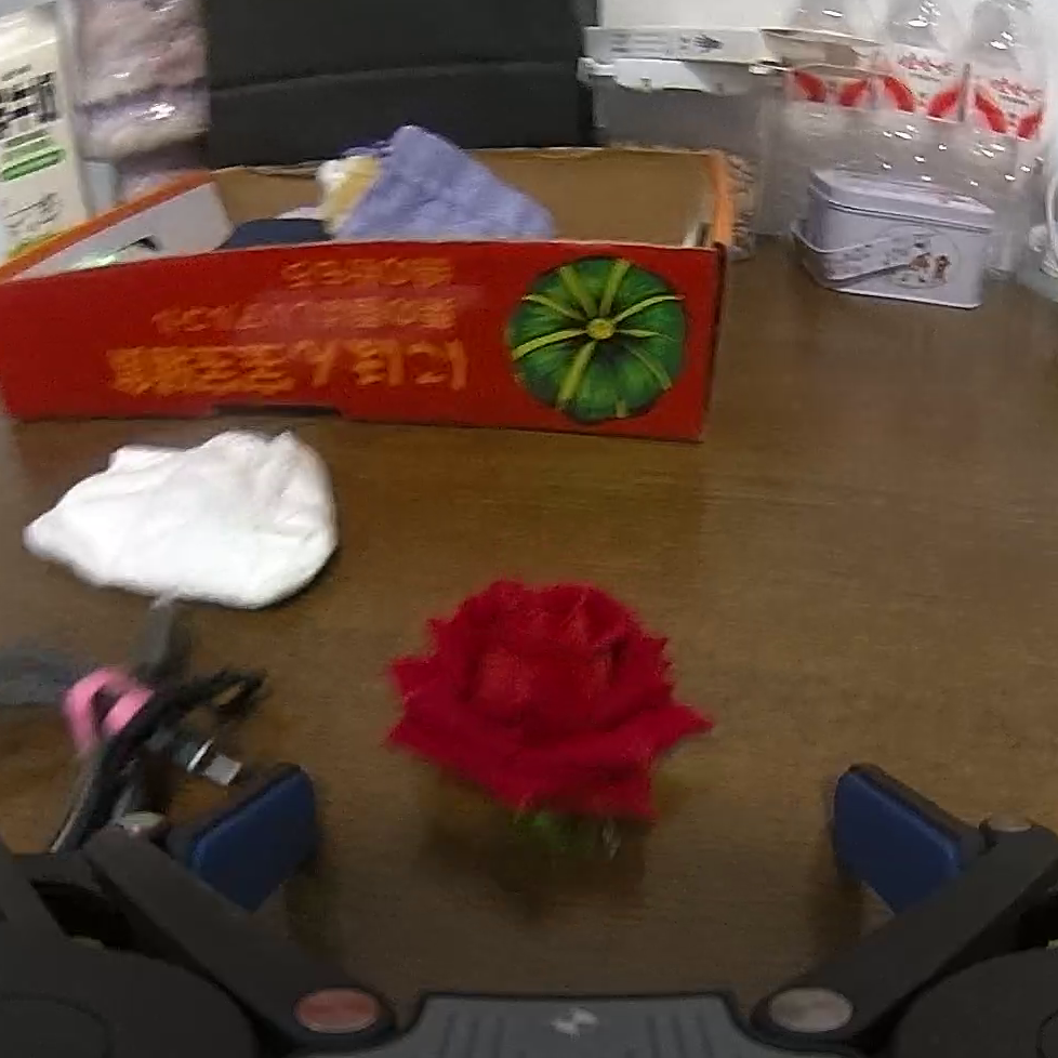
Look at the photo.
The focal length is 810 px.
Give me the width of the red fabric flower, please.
The red fabric flower: about 5.0 cm.
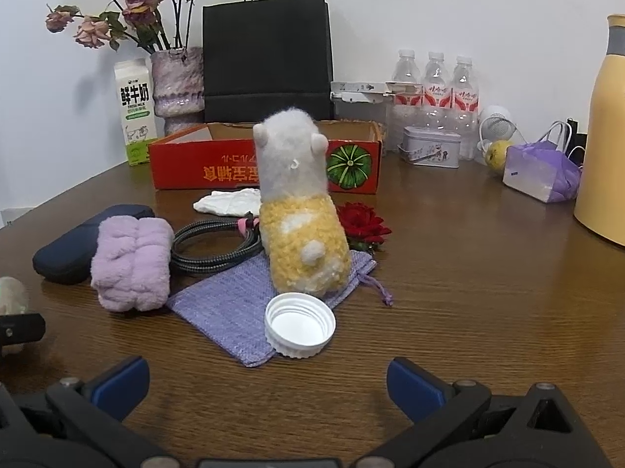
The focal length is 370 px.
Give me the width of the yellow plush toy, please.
The yellow plush toy: about 5.2 cm.
